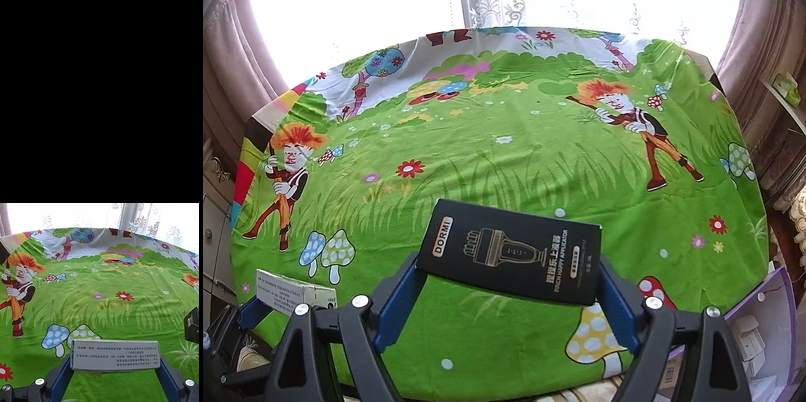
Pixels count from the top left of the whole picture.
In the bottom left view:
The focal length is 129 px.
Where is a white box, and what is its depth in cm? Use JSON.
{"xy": [115, 354], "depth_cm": 9.4}
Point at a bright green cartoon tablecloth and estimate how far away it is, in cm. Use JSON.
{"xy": [137, 313], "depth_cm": 26.9}
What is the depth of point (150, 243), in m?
0.494
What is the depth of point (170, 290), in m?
0.343
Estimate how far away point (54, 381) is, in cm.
6.9
